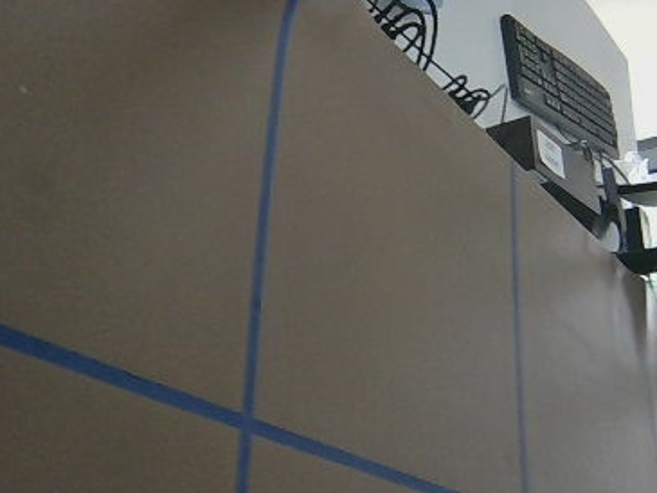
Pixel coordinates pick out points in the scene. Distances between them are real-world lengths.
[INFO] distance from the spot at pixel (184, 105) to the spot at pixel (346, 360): 21.9 centimetres
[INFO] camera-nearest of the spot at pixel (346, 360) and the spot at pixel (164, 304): The spot at pixel (164, 304)
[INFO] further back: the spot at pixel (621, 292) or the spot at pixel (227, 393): The spot at pixel (621, 292)
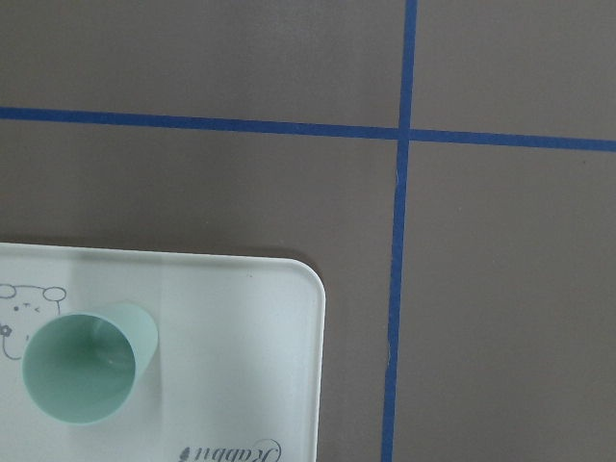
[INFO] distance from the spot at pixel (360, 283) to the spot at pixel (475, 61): 21.8 centimetres
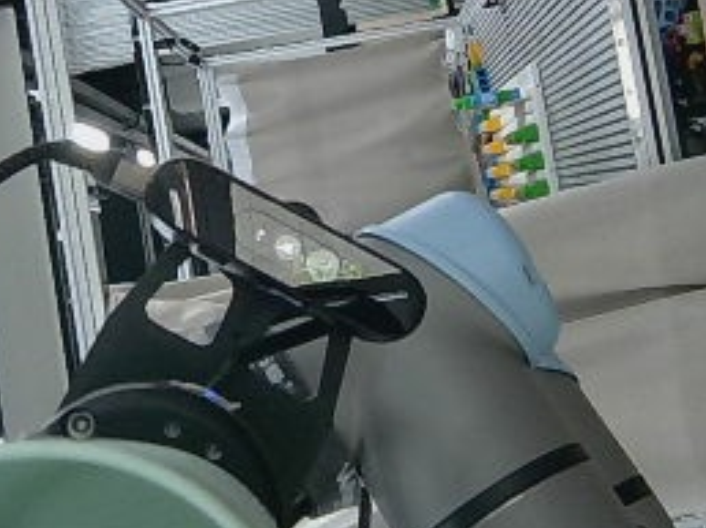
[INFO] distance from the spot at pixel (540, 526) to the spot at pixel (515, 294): 9.0 centimetres
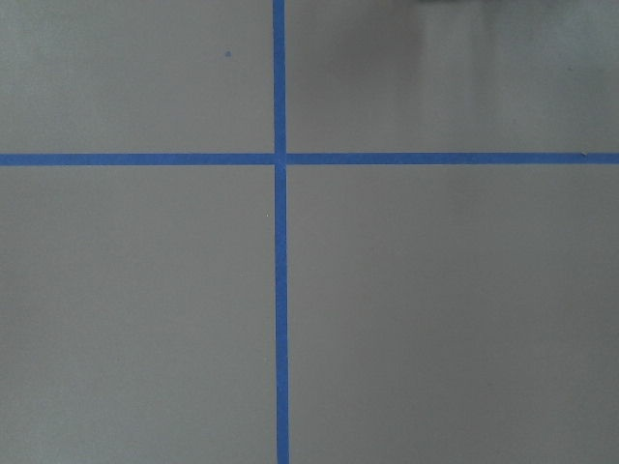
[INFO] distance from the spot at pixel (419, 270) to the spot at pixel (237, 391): 18.6 centimetres
